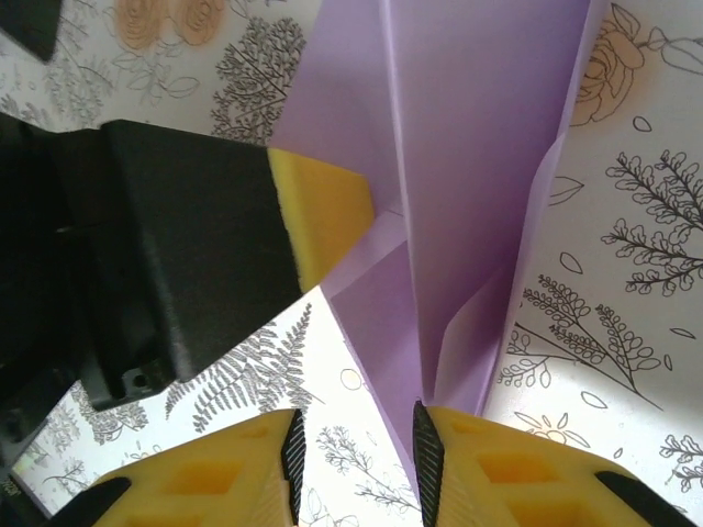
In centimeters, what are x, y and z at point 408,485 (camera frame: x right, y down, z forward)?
(1.8, 7.6, 14.5)

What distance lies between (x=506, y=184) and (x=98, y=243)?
10.0 centimetres

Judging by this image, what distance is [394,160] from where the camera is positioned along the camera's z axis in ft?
0.44

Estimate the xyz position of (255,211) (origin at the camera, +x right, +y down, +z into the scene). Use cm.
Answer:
(-2.2, -1.2, 9.7)

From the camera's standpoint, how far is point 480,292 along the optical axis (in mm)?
122

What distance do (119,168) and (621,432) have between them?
0.14 metres

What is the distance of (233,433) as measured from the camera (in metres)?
0.08

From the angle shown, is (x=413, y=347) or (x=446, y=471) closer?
(x=446, y=471)

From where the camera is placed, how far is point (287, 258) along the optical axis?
102 mm

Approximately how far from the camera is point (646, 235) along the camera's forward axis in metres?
0.10

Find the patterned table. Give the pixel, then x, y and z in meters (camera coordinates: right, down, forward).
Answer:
[363,395], at (0.003, 0.046, 0.150)

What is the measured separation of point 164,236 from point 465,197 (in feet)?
0.25

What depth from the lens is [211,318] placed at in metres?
0.10

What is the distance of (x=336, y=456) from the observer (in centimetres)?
15.9

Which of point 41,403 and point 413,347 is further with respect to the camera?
point 413,347

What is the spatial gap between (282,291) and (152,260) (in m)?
0.03

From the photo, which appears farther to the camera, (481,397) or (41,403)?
(481,397)

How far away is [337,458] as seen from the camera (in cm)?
15.9
